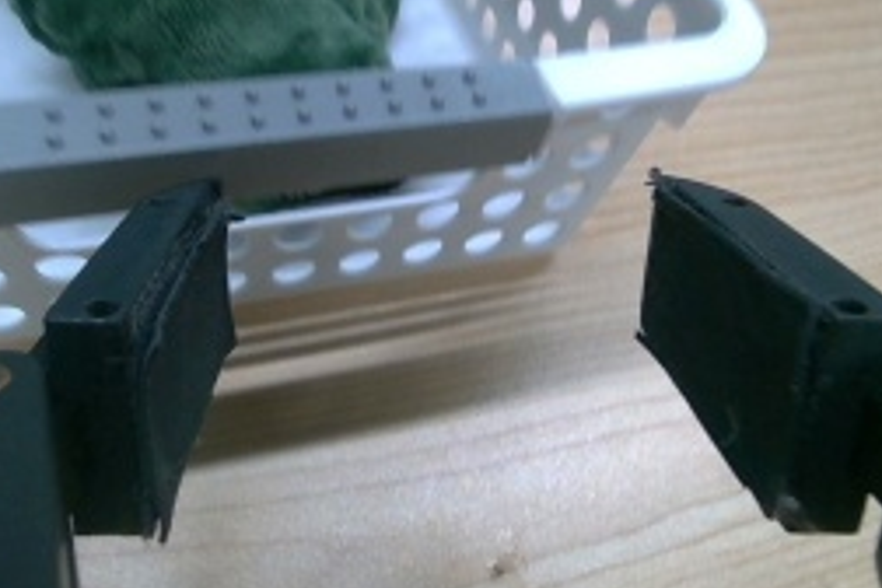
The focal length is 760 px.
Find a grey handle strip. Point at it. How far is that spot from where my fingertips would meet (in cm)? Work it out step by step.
Where the fingertips would meet: pixel (429, 232), depth ≈ 11.2 cm
Grey handle strip: pixel (292, 134), depth ≈ 10.2 cm
Ahead = object depth − fingertip depth = 10.2 − 11.2 = -1.0 cm
Right of the fingertips ≈ -1.9 cm
Down from the fingertips ≈ -1.4 cm
Straight-line distance = √(ahead² + right² + down²) = √((-1.0)² + (-1.9)² + (-1.4)²) = 2.6 cm
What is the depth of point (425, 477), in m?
0.15
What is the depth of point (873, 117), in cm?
23.2
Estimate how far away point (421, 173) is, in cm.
11.5
